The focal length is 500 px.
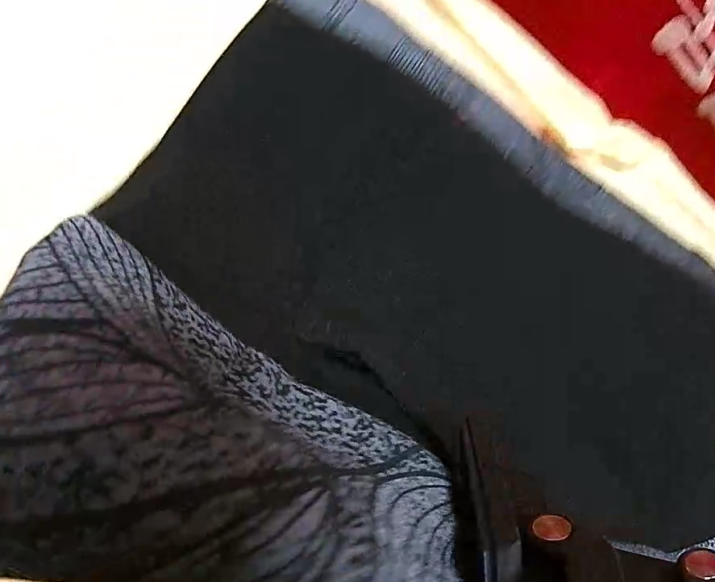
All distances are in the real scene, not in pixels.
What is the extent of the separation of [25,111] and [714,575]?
32.9cm

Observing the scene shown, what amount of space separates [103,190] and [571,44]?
1.302ft

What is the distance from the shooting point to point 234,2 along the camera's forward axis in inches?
11.30

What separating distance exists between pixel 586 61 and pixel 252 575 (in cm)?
47.1

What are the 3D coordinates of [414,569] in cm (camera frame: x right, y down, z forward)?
(0.9, 4.9, 7.7)

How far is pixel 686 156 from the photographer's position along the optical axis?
1.394ft

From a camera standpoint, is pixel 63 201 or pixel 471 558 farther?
pixel 63 201

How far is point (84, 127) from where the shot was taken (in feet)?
0.759

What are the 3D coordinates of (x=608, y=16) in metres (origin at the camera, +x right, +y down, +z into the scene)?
(0.213, -0.244, 0.346)

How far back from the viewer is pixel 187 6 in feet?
0.888

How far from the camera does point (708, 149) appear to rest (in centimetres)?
40.7

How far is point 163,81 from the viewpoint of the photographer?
10.12 inches

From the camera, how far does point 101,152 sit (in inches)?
9.21

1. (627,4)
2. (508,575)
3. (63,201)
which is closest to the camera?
(508,575)

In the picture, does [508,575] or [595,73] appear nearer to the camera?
[508,575]

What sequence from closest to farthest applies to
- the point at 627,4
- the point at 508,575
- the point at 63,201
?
the point at 508,575 < the point at 63,201 < the point at 627,4

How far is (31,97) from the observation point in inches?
8.62

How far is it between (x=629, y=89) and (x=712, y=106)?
0.301 ft

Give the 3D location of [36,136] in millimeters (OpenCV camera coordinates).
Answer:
(-176, -82, 218)

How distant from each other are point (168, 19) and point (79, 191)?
0.413 feet

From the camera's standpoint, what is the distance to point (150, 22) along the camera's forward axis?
0.258 metres

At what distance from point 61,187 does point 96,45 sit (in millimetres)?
93
